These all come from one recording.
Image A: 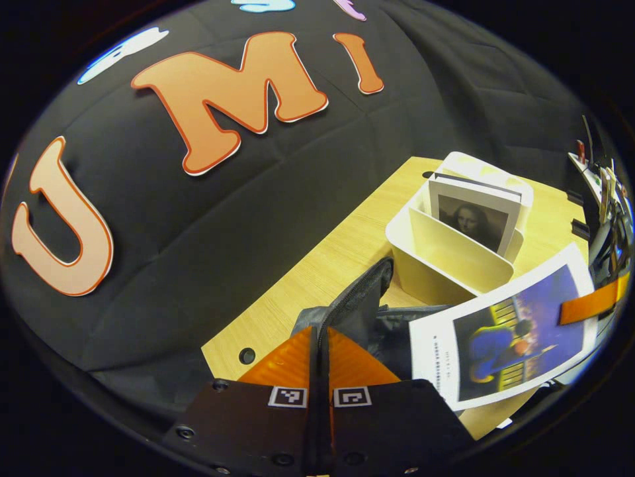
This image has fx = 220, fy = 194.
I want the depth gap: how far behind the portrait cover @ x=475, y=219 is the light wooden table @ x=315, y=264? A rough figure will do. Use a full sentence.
The light wooden table @ x=315, y=264 sits deeper in the scene than the portrait cover @ x=475, y=219, by 0.31 m.
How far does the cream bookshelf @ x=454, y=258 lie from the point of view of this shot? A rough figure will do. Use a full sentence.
The distance between the camera and the cream bookshelf @ x=454, y=258 comes out to 0.35 m.
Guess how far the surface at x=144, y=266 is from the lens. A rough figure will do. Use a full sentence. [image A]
In camera coordinates, the surface at x=144, y=266 has a depth of 0.31 m.
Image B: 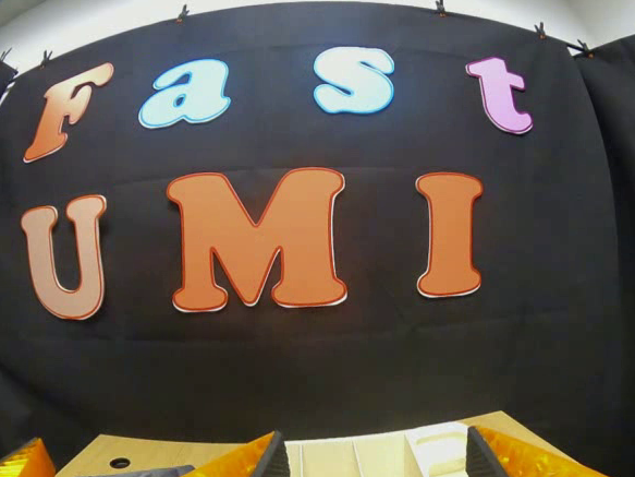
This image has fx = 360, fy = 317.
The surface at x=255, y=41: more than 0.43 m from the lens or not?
Yes
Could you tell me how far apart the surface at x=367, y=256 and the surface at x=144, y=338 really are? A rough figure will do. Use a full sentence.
The segment joining the surface at x=367, y=256 and the surface at x=144, y=338 has a length of 0.52 m.
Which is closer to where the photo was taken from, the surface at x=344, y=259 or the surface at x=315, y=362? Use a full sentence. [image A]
Between the surface at x=344, y=259 and the surface at x=315, y=362, the one that comes first in depth is the surface at x=315, y=362.
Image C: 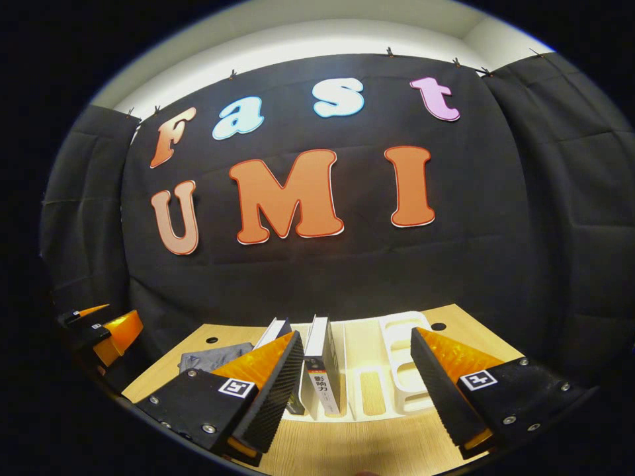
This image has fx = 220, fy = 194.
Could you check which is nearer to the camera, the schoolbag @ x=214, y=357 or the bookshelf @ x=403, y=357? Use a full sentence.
Weighing the schoolbag @ x=214, y=357 against the bookshelf @ x=403, y=357 for camera distance, the nearer is the bookshelf.
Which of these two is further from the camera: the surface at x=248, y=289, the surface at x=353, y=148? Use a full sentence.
Between the surface at x=248, y=289 and the surface at x=353, y=148, the more distant from the lens is the surface at x=248, y=289.
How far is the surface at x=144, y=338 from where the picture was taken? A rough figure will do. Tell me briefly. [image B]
The surface at x=144, y=338 sits 0.65 m from the camera.
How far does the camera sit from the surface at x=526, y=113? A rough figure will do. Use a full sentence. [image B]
The camera sees the surface at x=526, y=113 at a depth of 0.77 m.
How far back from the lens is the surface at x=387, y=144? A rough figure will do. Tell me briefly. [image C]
The surface at x=387, y=144 is at a depth of 0.63 m.
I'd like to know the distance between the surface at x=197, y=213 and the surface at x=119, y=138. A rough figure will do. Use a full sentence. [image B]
The estimated distance from the surface at x=119, y=138 to the surface at x=197, y=213 is 0.28 m.
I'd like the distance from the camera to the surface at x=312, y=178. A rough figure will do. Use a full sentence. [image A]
In camera coordinates, the surface at x=312, y=178 has a depth of 0.51 m.
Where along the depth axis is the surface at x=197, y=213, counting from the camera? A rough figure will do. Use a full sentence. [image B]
From where the picture was taken, the surface at x=197, y=213 is about 0.66 m away.
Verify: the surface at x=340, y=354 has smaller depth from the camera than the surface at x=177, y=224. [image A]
Yes
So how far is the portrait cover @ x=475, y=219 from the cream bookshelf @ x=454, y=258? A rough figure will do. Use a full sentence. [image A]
Taking depth into account, the portrait cover @ x=475, y=219 and the cream bookshelf @ x=454, y=258 are 0.11 m apart.
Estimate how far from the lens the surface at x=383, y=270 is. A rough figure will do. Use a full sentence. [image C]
From the lens, the surface at x=383, y=270 is about 0.71 m away.
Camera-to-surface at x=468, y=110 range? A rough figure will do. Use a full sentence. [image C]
The camera sees the surface at x=468, y=110 at a depth of 0.56 m.
